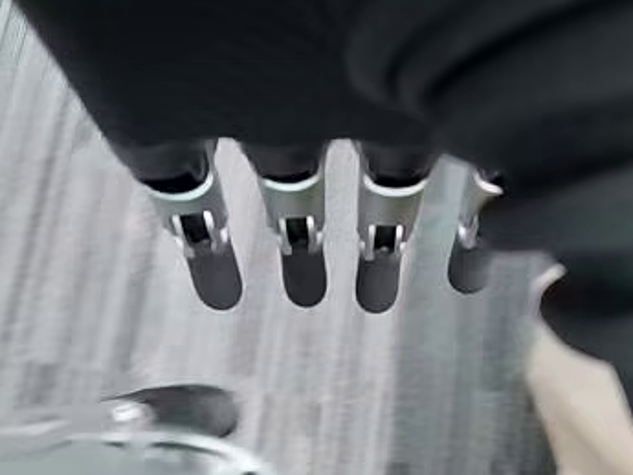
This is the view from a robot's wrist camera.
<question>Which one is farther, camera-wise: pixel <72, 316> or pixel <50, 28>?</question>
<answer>I think pixel <72, 316>.</answer>
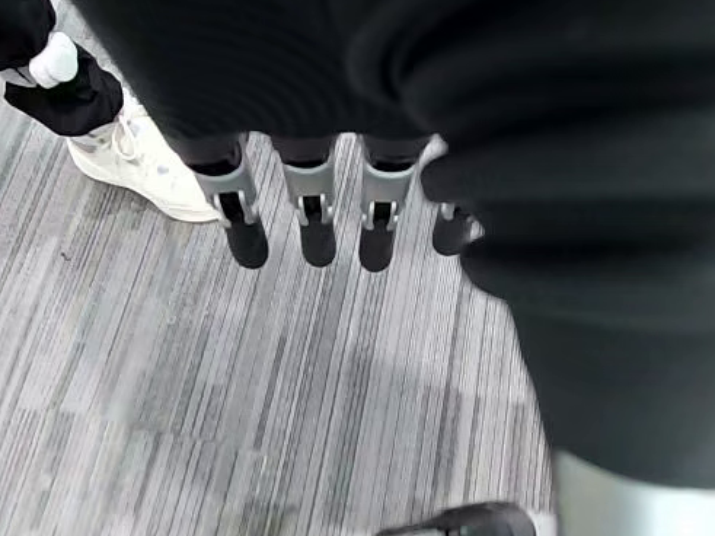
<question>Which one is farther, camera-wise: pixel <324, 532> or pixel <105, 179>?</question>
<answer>I think pixel <105, 179>.</answer>
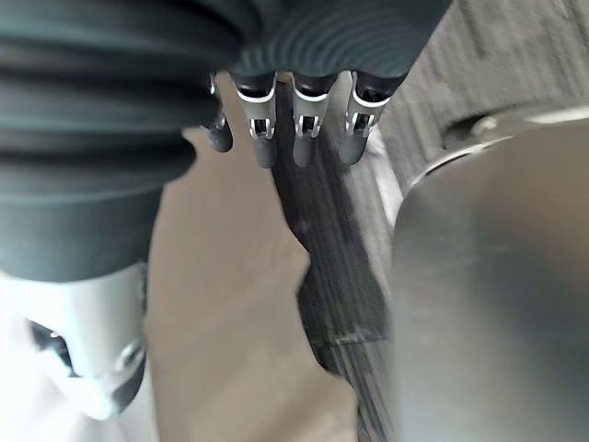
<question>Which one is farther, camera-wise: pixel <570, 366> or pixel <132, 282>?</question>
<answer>I think pixel <570, 366>.</answer>
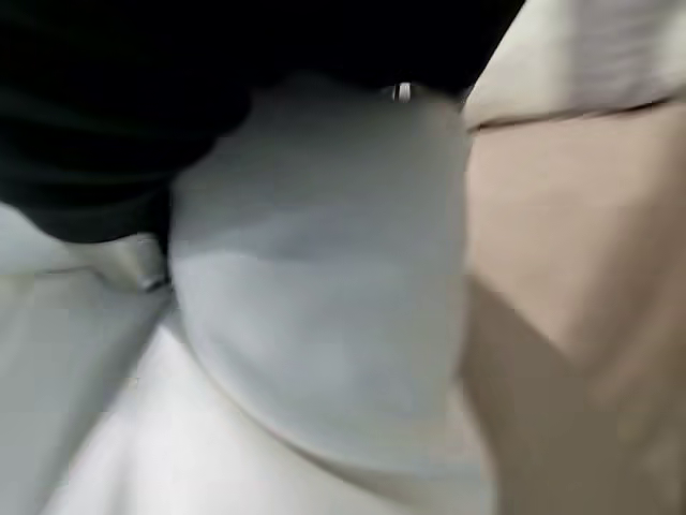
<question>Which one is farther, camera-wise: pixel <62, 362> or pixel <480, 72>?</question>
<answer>I think pixel <62, 362>.</answer>
